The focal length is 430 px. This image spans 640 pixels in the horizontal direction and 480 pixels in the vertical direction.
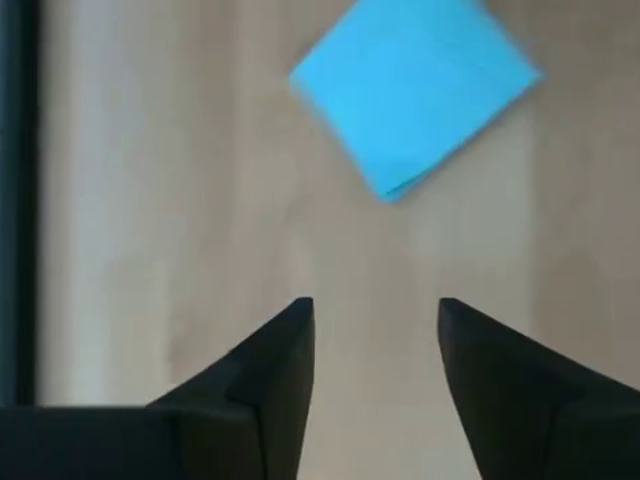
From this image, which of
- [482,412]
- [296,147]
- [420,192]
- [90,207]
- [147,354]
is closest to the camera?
[482,412]

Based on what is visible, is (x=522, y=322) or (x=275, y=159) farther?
(x=275, y=159)

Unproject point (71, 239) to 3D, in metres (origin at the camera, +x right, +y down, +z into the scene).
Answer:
(-0.157, 0.000, 0.278)

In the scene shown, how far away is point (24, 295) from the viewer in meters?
0.287

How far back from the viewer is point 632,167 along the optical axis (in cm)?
14.8

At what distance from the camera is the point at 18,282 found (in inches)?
11.19

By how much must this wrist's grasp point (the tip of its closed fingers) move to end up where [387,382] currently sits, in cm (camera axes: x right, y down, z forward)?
(1.4, 4.2, 7.7)

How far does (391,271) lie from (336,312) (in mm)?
32

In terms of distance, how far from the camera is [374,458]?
0.187m

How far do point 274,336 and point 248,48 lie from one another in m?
0.184

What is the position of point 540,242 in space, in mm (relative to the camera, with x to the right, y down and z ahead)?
(84, 1, 161)

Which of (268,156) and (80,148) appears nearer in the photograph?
(268,156)

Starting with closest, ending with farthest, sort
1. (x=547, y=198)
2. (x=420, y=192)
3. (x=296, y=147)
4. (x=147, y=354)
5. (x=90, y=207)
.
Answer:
(x=547, y=198)
(x=420, y=192)
(x=296, y=147)
(x=147, y=354)
(x=90, y=207)

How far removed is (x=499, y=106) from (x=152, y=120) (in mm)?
187

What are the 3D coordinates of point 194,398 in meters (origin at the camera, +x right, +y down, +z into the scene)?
(-0.018, 0.022, 0.061)

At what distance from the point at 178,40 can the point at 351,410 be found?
0.216m

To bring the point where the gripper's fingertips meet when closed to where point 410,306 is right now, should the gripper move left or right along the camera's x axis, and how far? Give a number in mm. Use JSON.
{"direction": "right", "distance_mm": 23}

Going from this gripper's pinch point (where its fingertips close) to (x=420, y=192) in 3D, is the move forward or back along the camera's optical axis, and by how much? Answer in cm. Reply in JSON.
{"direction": "forward", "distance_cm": 7.3}

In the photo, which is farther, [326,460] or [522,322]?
[326,460]

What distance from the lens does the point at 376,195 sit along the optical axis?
0.190 meters

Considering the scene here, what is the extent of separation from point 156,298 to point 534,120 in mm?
208

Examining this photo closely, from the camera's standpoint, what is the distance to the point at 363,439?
19.0 cm

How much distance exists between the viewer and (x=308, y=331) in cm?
9.1

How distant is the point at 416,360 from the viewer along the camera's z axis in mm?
180

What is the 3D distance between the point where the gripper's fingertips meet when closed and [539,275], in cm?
8.7

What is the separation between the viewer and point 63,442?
0.121 feet

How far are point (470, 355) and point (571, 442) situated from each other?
31mm
